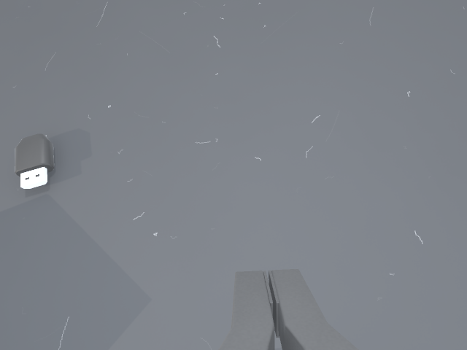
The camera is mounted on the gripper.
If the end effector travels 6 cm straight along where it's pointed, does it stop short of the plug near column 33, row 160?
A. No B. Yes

B

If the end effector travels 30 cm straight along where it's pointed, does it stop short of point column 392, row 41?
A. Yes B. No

B

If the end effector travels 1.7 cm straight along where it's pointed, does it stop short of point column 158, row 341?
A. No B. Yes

B

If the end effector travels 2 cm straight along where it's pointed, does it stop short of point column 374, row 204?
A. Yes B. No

A

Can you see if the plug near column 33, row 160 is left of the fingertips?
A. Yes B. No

A

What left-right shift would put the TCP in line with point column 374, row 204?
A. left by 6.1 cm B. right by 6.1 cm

B

